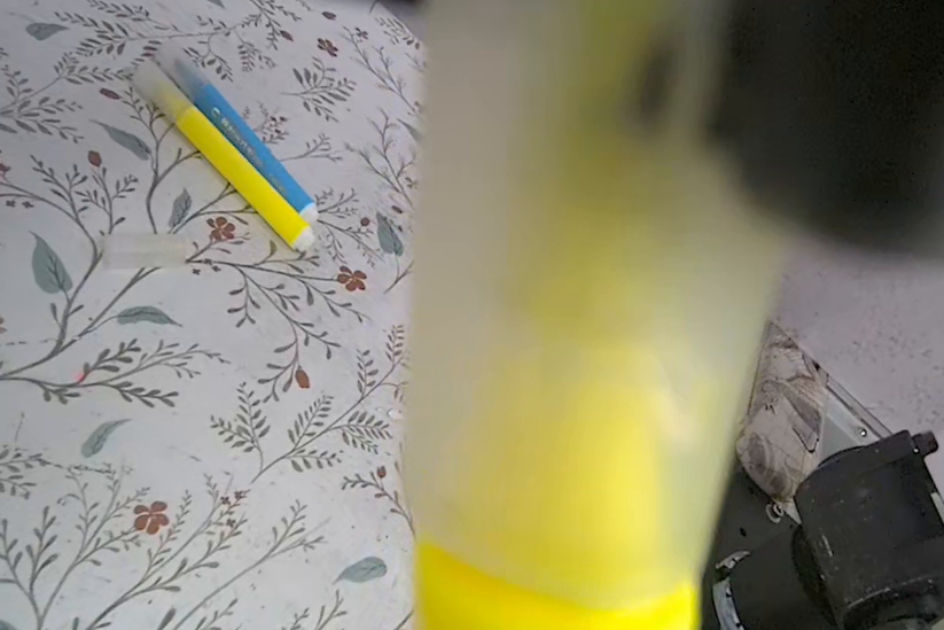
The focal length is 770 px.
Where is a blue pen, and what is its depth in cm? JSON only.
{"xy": [247, 135], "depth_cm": 42.0}
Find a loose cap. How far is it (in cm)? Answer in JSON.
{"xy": [143, 251], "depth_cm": 36.5}
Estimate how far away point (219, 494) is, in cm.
32.4
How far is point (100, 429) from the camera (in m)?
0.312
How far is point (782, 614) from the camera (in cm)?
41.2
